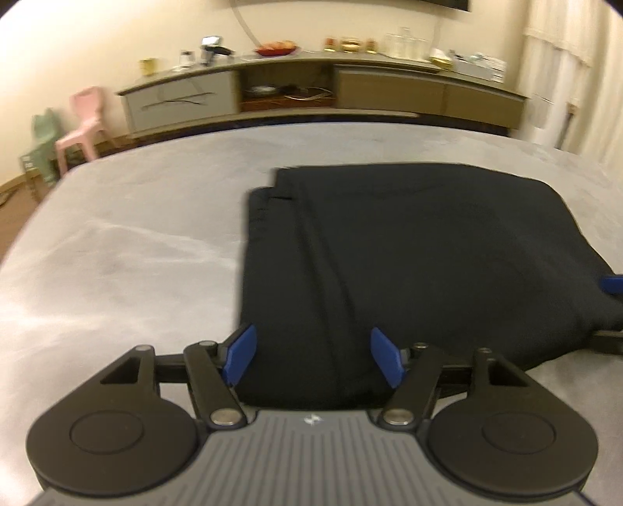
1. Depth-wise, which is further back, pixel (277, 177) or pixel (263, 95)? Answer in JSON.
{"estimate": "pixel (263, 95)"}
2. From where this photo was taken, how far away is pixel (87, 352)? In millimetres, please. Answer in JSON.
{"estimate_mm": 170}
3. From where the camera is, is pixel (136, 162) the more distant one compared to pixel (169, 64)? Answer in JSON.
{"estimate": false}
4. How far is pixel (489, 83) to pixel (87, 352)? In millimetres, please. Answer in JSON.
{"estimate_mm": 1956}
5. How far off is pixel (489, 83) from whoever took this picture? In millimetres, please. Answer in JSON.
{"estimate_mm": 1225}
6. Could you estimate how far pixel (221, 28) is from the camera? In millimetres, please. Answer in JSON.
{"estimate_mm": 1118}
